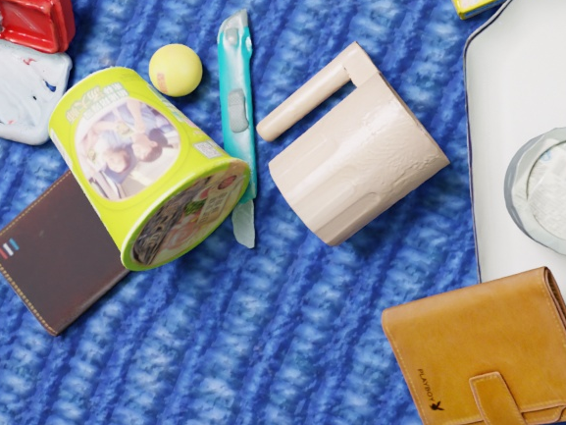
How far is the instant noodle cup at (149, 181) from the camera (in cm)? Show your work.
Edges: (55, 106), (209, 235)
Physical size ≈ 14.7 cm
Size in pixels = √((209 - 55)² + (235 - 106)²) = 201 px
Focal length ≈ 900 px
Distance = focal length × physical size / size in pixels = 900 × 14.7 / 201 = 65.8 cm
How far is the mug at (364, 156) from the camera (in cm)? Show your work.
Edges: (282, 196), (403, 102)
Physical size ≈ 11.2 cm
Size in pixels = √((403 - 282)² + (196 - 102)²) = 153 px
Distance = focal length × physical size / size in pixels = 900 × 11.2 / 153 = 65.9 cm
